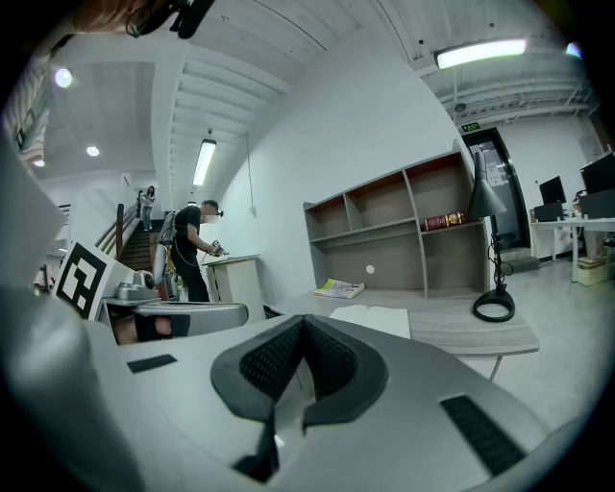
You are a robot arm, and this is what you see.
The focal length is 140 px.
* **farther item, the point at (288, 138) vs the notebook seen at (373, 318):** The point at (288, 138)
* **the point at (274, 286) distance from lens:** 160.9 cm
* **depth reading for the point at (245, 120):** 170.8 cm
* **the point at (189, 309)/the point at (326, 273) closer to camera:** The point at (189, 309)
